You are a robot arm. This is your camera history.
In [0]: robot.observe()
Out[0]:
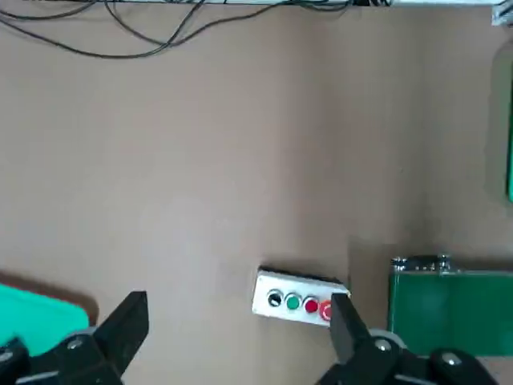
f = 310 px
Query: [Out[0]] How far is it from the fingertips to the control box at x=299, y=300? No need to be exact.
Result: Looks like 17 inches.
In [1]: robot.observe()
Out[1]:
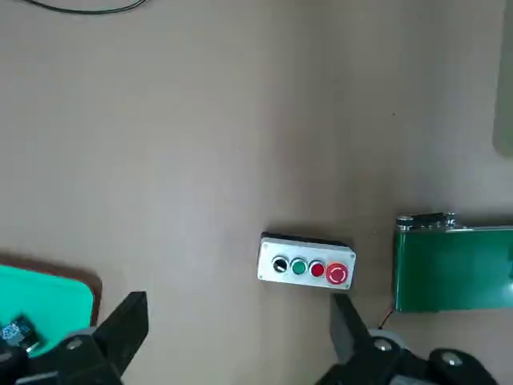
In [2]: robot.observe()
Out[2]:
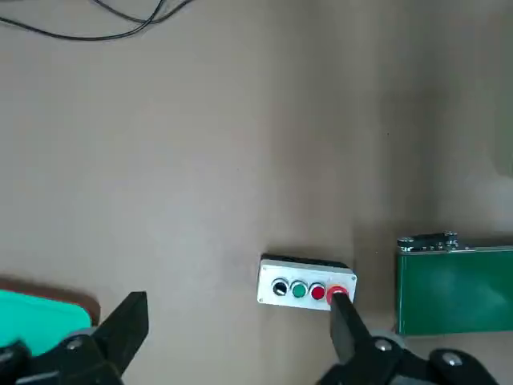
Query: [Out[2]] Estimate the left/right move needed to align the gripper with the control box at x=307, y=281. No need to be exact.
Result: 3 inches right or so.
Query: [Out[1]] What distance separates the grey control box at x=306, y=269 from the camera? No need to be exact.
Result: It's about 21 inches away.
